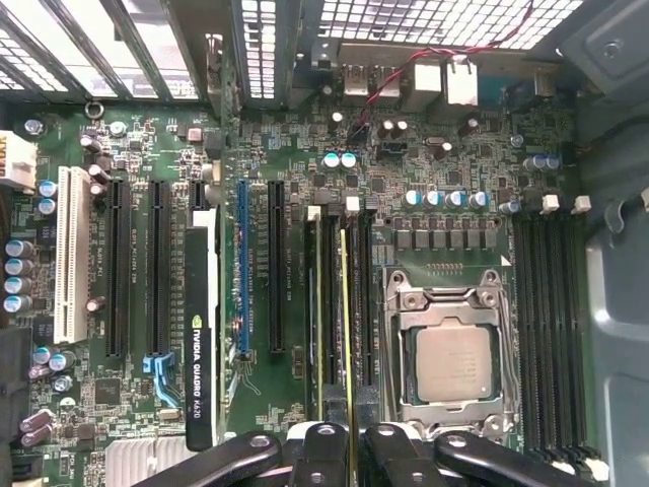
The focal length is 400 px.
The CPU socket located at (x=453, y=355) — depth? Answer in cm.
22.1 centimetres
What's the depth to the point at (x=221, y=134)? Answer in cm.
14.9 centimetres
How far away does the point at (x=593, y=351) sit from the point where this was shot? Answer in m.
0.237 metres
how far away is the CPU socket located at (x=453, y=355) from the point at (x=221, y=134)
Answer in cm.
16.6 centimetres
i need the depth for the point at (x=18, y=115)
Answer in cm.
20.7 centimetres
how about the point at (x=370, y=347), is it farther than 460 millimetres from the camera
no
